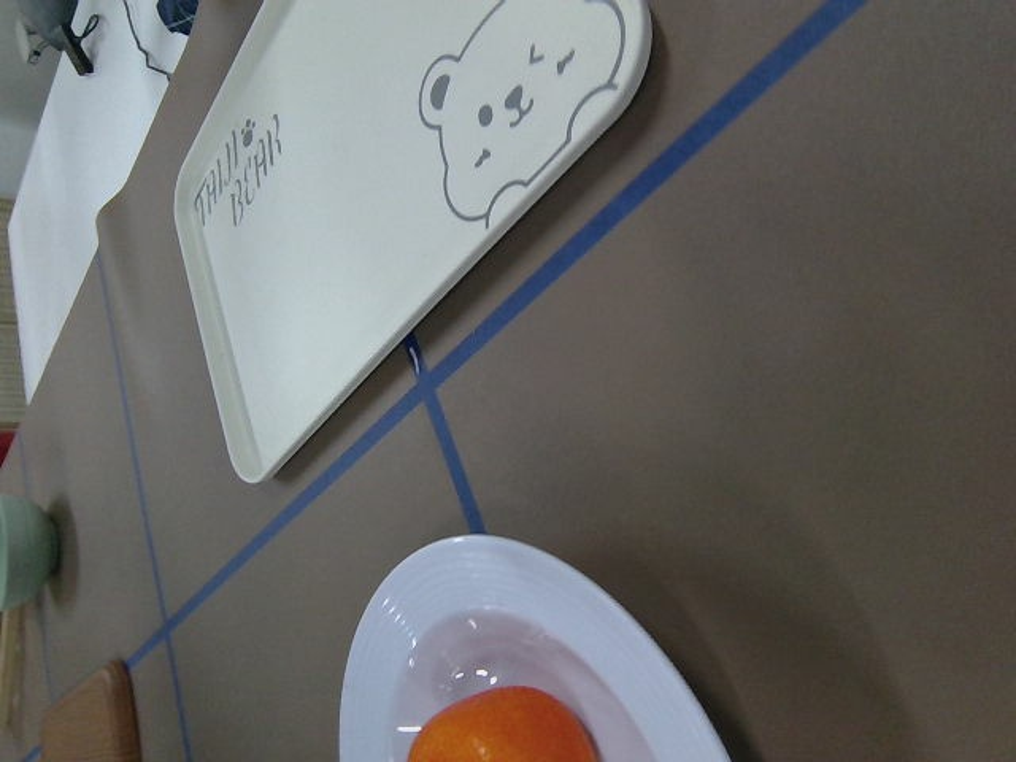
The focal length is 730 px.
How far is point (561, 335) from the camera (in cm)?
30.4
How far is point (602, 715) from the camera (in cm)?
26.9
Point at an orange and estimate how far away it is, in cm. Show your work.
Location: (516, 723)
Edge pixels: (426, 723), (581, 723)
Apparent size = 581 − 426 = 155 px
True size ≈ 5.9 cm
Depth = focal length × true size ÷ apparent size = 730 × 5.9 ÷ 155 = 27.8 cm
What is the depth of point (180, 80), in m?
0.603
